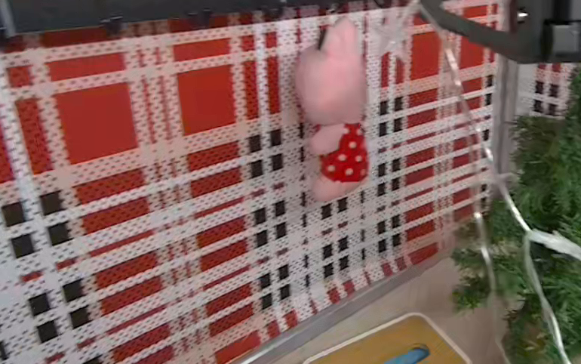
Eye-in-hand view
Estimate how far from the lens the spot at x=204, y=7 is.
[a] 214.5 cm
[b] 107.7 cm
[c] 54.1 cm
c
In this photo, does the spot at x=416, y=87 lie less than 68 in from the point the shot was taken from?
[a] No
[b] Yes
b
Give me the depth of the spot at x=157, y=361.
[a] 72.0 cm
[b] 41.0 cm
a
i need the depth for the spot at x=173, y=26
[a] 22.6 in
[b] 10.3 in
a
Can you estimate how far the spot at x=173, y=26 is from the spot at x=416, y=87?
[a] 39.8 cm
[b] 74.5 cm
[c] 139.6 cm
a
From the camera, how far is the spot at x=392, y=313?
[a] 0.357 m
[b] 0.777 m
b
